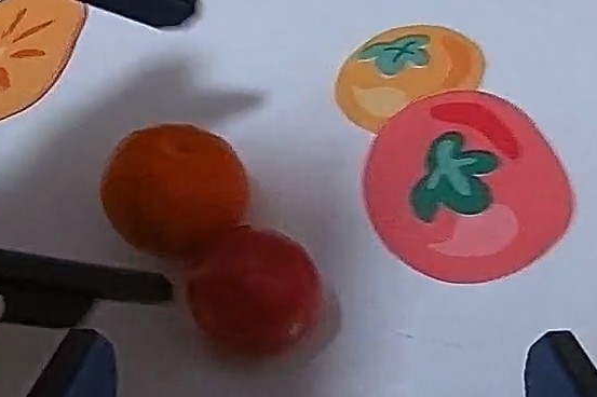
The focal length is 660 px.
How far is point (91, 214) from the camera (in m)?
0.198
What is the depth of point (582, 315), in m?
0.153
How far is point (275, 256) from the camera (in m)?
0.151
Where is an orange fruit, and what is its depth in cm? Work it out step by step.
Pixel: (172, 192)
Endpoints: (114, 228), (230, 147)
Span in the image = √((230 - 114)² + (228 - 147)²) = 141 px
True span ≈ 3.7 cm
Distance = focal length × true span / span in the image = 660 × 3.7 / 141 = 17.3 cm
